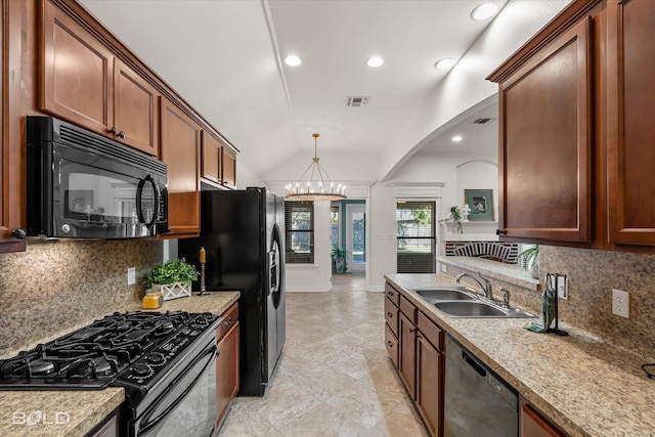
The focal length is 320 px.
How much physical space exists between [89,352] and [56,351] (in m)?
0.14

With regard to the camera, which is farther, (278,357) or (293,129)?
(293,129)

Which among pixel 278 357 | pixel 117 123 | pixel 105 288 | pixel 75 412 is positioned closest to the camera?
pixel 75 412

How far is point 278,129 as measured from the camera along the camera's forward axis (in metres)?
4.71

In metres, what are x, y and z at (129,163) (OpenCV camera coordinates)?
(-0.96, -0.27, 1.53)

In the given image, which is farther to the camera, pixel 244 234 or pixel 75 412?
pixel 244 234

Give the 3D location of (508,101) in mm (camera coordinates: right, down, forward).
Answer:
(1016, -656, 1776)

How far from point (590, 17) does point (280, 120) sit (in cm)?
361

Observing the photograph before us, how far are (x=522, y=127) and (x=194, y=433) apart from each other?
2.30 m

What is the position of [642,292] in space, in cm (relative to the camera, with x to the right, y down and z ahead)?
(134, 31, 135)

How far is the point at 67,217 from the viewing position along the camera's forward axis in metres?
1.14

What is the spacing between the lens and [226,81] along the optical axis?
2.75 metres

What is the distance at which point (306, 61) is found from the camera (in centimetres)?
300

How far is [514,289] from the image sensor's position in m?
2.22

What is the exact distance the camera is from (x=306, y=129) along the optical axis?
5.11m

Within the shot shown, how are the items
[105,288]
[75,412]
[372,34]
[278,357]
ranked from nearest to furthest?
1. [75,412]
2. [105,288]
3. [372,34]
4. [278,357]

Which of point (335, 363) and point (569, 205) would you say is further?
point (335, 363)

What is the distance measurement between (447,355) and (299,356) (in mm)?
2096

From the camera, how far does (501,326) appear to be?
67.9 inches

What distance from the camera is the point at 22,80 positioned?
1046 mm

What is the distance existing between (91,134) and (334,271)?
27.7 ft

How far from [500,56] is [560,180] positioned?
4.11 ft

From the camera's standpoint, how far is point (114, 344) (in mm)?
1396
